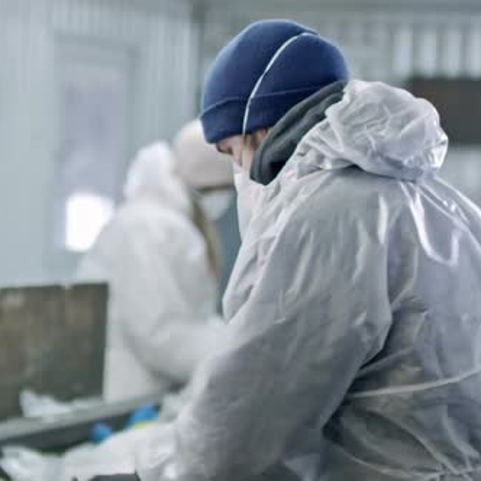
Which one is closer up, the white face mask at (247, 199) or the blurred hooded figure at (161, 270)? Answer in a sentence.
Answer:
Of the white face mask at (247, 199) and the blurred hooded figure at (161, 270), the lower depth value goes to the white face mask.
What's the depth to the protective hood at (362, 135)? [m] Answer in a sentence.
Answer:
Measured from the camera, the protective hood at (362, 135) is 2.71 m away.
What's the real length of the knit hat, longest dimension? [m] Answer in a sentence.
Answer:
From one end to the other, the knit hat is roughly 0.28 m.
